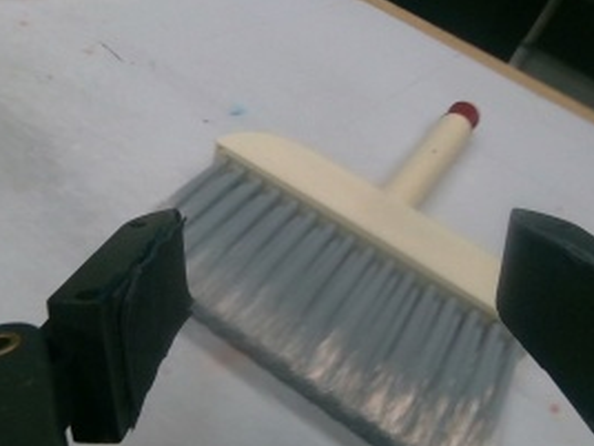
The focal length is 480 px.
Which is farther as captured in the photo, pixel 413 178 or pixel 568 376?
pixel 413 178

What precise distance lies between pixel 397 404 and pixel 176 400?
0.074 metres

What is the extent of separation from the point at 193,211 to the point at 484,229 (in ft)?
0.520

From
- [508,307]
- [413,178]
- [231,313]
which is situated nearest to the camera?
[508,307]

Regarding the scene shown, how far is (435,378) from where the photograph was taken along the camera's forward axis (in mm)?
172

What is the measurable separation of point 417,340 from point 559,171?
22.3cm

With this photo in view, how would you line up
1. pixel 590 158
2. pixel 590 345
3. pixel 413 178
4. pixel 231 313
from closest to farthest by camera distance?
1. pixel 590 345
2. pixel 231 313
3. pixel 413 178
4. pixel 590 158

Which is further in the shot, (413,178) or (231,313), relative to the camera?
(413,178)

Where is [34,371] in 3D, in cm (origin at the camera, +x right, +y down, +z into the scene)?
(-3.3, 1.9, 6.1)

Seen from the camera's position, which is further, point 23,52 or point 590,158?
point 590,158

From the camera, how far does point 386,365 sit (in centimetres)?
17.1

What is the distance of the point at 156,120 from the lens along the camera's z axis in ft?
0.833

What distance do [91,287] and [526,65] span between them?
1.732 metres

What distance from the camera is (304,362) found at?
0.541 feet

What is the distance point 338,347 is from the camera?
0.172 m

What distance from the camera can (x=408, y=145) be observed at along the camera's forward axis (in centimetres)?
30.5

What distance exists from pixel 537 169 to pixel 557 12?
4.532 feet

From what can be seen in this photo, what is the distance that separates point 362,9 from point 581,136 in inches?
9.02

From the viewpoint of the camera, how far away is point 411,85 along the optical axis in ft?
1.215

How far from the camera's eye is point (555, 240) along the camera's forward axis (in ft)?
0.274

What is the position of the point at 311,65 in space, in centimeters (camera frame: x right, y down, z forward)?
(1.1, -11.3, 34.8)

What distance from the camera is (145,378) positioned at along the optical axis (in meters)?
0.077

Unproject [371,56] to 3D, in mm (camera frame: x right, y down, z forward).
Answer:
(60, -134, 389)
